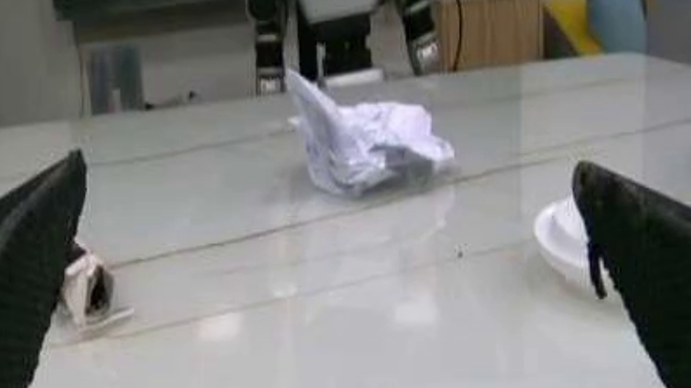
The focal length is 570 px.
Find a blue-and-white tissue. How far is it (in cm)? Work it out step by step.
Location: (364, 147)
Opposite edges: (296, 127), (445, 168)
Apparent size = √((445 − 296)² + (168 − 127)²) = 155 px
Physical size ≈ 13.2 cm
Distance from the camera = focal length × physical size / apparent size = 570 × 13.2 / 155 = 48.5 cm
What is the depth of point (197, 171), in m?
0.604
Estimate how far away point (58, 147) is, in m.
0.800
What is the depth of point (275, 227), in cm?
43.7
